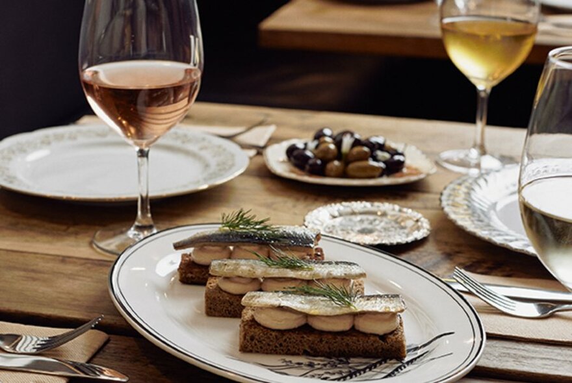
Please compute the straight-line distance between the bowl of olives at column 348, row 160 and the open-faced sandwich at column 324, row 324. Roughly is fine. Answer: 0.35 m.
Before I go further, how long is the bowl of olives at column 348, row 160? Roughly is fine. Answer: 0.16 m.
Report the depth value at the open-faced sandwich at column 324, row 324. Roughly is fine. Answer: 0.88 m.
